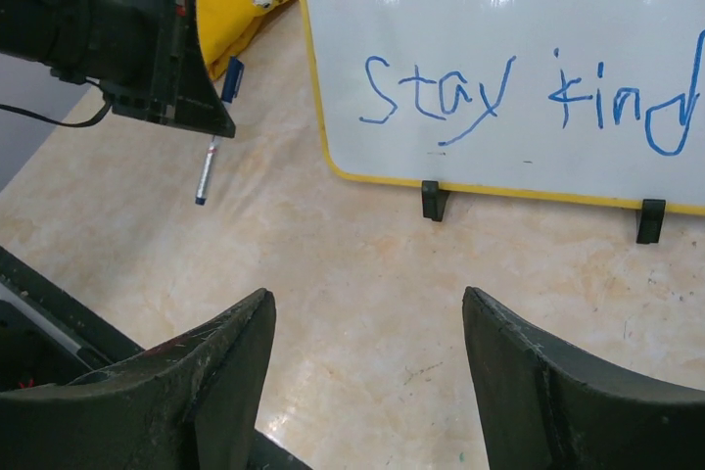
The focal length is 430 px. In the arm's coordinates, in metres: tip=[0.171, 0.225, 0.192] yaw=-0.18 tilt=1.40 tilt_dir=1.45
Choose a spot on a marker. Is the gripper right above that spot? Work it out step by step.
Marker: pixel (235, 66)
Spot straight below the gripper: (448, 388)
Error right in the image ≈ -0.159 m
Error up in the image ≈ 0.272 m
Image right, in the arm's axes = (cos(yaw), sin(yaw)) = (cos(-0.18), sin(-0.18)) = (0.984, -0.179)
Image up, in the arm's axes = (-sin(yaw), cos(yaw)) = (0.179, 0.984)
Move = error right × image right + error up × image up = -0.159 × (0.984, -0.179) + 0.272 × (0.179, 0.984) = (-0.108, 0.296) m
New position = tip + move = (0.171, 0.225) + (-0.108, 0.296) = (0.063, 0.521) m
Length of the move = √((-0.108)² + 0.296²) = 0.315 m
Lined up (within 0.02 m)? 0.315 ≥ 0.02, so no
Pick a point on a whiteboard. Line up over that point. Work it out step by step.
Whiteboard: pixel (601, 102)
Spot straight below the gripper: (448, 388)
Error right in the image ≈ 0.124 m
Error up in the image ≈ 0.152 m
Image right, in the arm's axes = (cos(yaw), sin(yaw)) = (cos(-0.18), sin(-0.18)) = (0.984, -0.179)
Image up, in the arm's axes = (-sin(yaw), cos(yaw)) = (0.179, 0.984)
Move = error right × image right + error up × image up = 0.124 × (0.984, -0.179) + 0.152 × (0.179, 0.984) = (0.149, 0.127) m
New position = tip + move = (0.171, 0.225) + (0.149, 0.127) = (0.320, 0.352) m
Length of the move = √(0.149² + 0.127²) = 0.196 m
Lined up already (within 0.02 m)? 0.196 ≥ 0.02, so no
